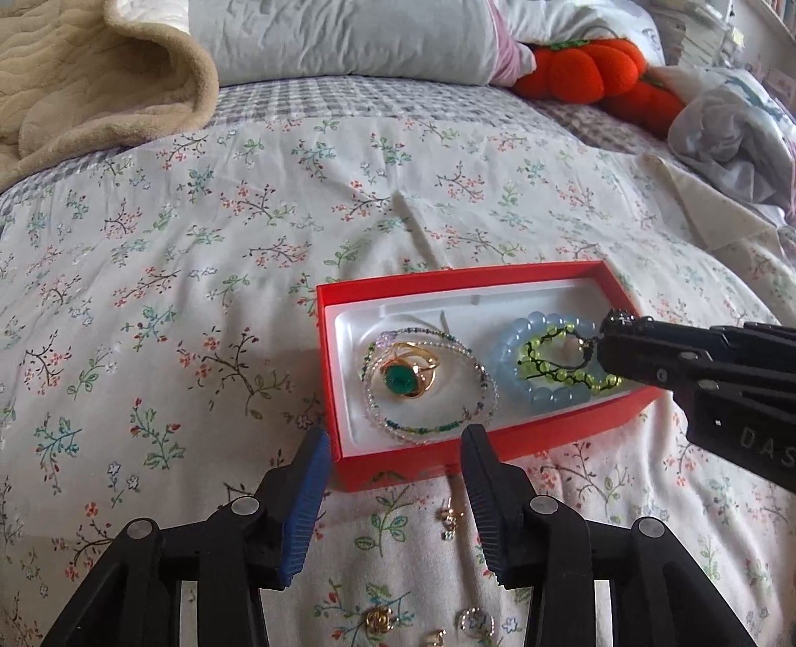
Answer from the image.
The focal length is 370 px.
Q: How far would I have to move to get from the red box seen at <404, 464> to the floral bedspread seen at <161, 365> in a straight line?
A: 0.17 m
